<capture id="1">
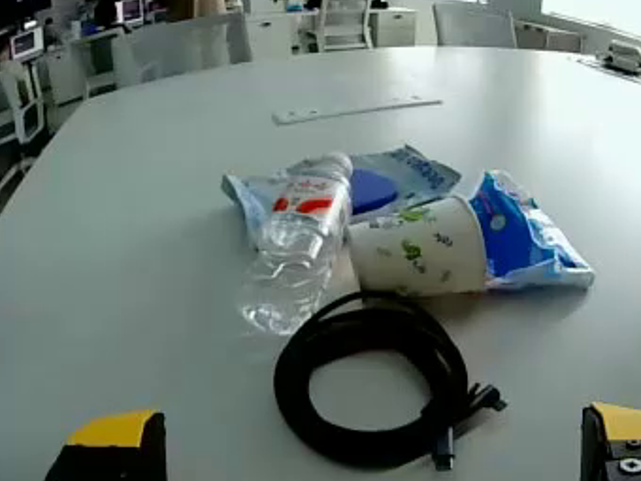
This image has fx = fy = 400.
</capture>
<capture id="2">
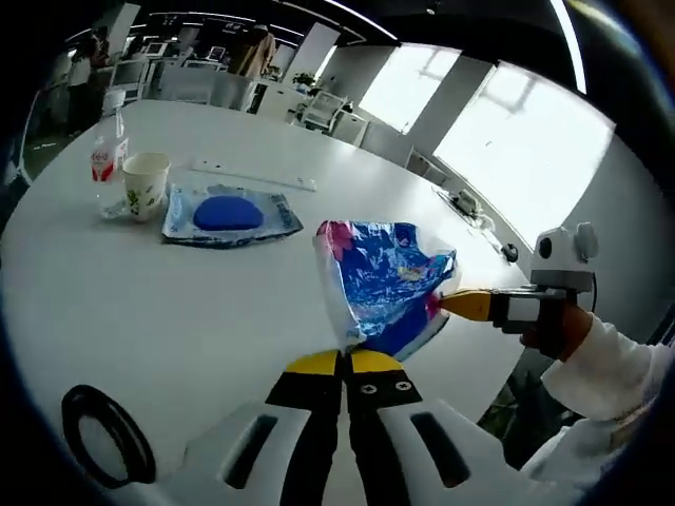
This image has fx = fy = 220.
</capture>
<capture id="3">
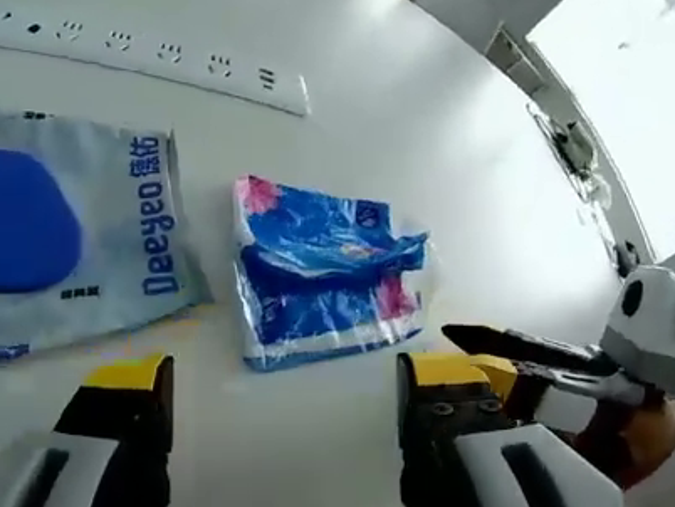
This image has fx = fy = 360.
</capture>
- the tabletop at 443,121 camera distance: 45.0 centimetres
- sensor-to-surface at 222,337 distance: 16.9 centimetres
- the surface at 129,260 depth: 14.4 centimetres
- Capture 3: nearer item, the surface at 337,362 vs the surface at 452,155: The surface at 337,362
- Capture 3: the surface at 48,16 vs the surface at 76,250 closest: The surface at 76,250
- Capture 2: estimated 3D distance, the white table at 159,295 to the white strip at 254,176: 32.5 centimetres
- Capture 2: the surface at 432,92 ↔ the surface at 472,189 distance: 169.7 centimetres
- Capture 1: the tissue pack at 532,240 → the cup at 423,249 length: 10.5 centimetres
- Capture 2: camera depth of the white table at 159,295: 17.5 centimetres
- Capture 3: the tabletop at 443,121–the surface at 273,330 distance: 39.1 centimetres
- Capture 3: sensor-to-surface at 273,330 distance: 18.0 centimetres
